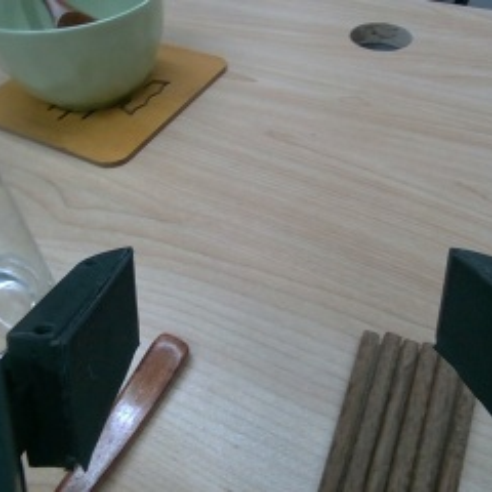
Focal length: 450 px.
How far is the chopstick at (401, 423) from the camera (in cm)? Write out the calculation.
Physical size: about 4.4 cm
Edge pixels: (342, 408), (466, 441)
Size in the image = sqrt((466 - 342)^2 + (441 - 408)^2) = 128 px
Depth = focal length * physical size / size in the image = 450 * 4.4 / 128 = 15.5 cm
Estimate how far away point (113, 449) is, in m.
0.159
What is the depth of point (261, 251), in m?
0.222
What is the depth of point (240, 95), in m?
0.313
